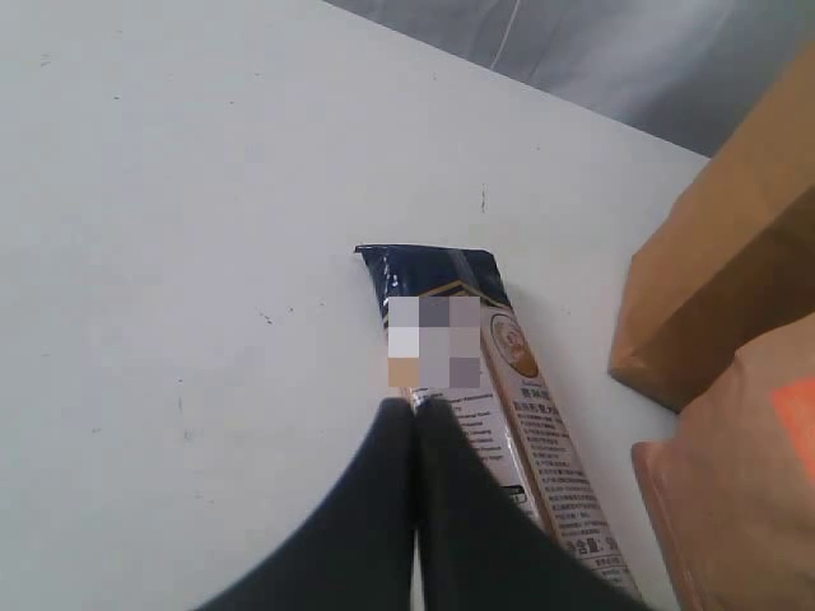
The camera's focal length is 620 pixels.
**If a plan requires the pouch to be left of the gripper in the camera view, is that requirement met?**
no

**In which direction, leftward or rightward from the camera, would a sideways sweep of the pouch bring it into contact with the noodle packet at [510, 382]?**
leftward

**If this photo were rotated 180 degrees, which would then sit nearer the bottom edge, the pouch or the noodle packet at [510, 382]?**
the noodle packet

